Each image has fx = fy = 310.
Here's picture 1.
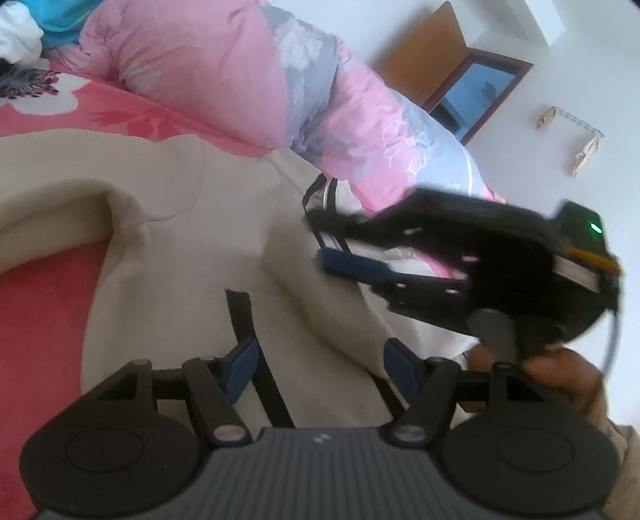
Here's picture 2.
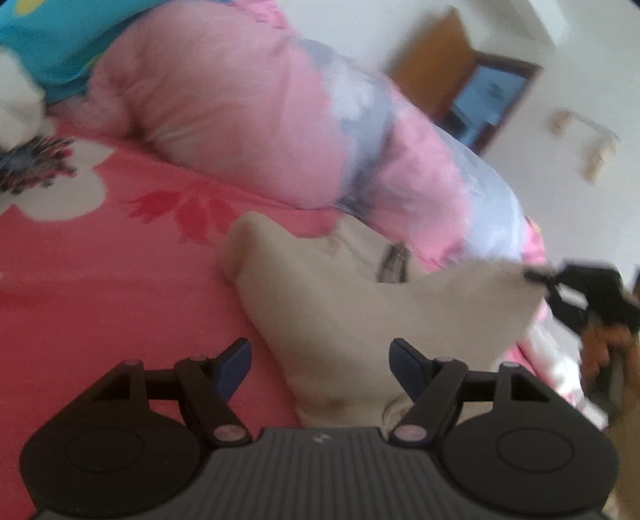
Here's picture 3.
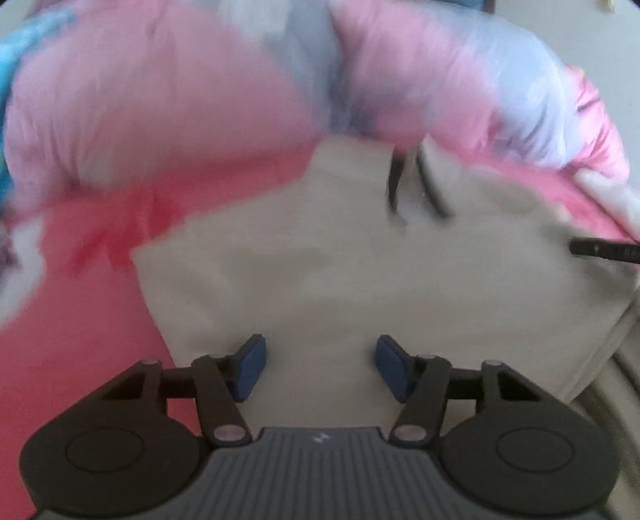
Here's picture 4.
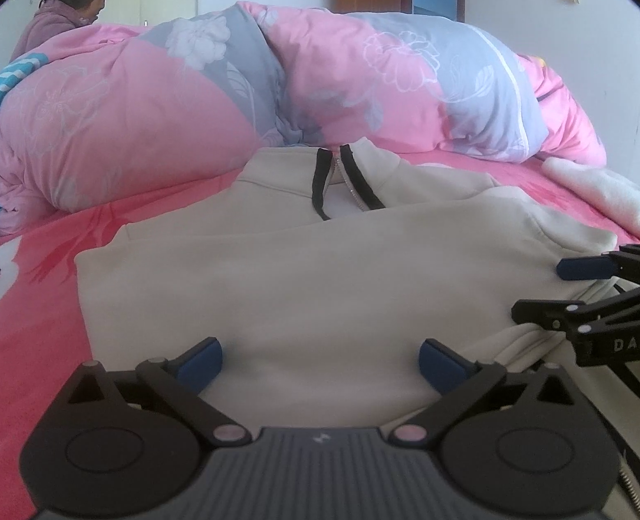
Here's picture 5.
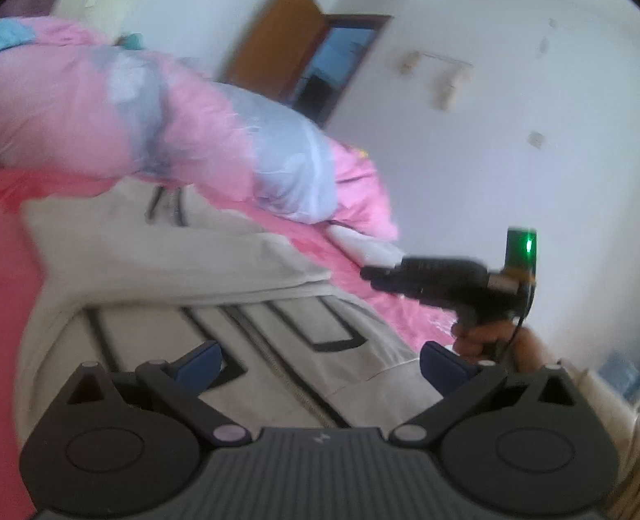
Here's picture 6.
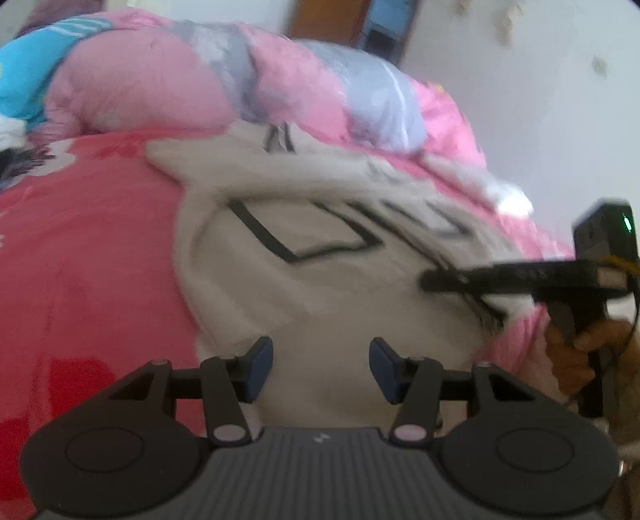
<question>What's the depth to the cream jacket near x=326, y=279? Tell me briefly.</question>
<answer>10 inches from the camera.</answer>
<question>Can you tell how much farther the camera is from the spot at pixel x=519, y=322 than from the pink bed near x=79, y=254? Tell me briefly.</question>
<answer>4 inches behind.</answer>
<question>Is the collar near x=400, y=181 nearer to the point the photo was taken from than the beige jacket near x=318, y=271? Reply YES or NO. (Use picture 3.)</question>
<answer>NO</answer>
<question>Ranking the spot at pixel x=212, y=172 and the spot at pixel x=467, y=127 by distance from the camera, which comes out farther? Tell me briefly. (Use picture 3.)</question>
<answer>Farther: the spot at pixel x=467, y=127</answer>
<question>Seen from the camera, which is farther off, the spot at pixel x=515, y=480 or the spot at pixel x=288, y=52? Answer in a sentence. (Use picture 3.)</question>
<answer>The spot at pixel x=288, y=52 sits farther back.</answer>
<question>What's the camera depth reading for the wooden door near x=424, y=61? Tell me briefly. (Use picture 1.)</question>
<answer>Depth: 81 inches.</answer>
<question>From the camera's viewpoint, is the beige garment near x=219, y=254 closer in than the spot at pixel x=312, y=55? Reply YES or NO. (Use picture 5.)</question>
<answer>YES</answer>
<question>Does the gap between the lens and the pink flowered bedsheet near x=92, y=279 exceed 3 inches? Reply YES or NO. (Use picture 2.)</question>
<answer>YES</answer>
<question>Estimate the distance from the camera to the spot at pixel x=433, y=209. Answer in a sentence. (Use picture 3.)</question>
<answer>It's about 11 inches away.</answer>
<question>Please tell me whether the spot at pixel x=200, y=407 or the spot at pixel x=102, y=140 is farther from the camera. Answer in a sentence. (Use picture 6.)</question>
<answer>The spot at pixel x=102, y=140 is farther.</answer>
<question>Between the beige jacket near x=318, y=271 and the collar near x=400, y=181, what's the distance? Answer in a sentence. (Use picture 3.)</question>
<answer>They're about 6 inches apart.</answer>
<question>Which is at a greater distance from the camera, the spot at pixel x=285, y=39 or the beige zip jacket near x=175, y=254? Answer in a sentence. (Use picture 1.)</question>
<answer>It would be the spot at pixel x=285, y=39.</answer>
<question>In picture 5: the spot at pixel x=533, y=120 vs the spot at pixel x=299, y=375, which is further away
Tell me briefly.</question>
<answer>Probably the spot at pixel x=533, y=120.</answer>
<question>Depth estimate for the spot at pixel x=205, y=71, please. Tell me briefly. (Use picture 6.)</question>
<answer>Approximately 20 inches.</answer>
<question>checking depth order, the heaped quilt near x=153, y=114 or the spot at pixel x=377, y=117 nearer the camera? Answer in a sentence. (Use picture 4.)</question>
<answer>That would be the heaped quilt near x=153, y=114.</answer>
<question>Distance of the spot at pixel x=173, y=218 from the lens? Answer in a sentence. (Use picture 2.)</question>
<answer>I'd say 11 inches.</answer>
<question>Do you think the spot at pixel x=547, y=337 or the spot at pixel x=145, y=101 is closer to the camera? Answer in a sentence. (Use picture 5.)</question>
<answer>The spot at pixel x=145, y=101 is closest.</answer>
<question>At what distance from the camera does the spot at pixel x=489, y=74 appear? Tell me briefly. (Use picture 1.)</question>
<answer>Approximately 82 inches.</answer>
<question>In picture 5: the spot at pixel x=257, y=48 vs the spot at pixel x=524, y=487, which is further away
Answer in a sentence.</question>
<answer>The spot at pixel x=257, y=48 is farther.</answer>
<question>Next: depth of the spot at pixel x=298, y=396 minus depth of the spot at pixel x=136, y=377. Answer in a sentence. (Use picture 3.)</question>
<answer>That's about 2 inches.</answer>
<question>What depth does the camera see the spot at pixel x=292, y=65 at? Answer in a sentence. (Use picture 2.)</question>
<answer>I'd say 15 inches.</answer>
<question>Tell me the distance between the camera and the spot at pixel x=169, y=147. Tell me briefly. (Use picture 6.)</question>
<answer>Approximately 16 inches.</answer>
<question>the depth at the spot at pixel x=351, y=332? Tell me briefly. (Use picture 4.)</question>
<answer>Looks like 6 inches.</answer>
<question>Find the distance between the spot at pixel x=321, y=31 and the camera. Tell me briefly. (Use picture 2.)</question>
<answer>About 75 inches.</answer>
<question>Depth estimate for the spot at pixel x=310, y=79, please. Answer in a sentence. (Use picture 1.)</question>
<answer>It's roughly 19 inches from the lens.</answer>
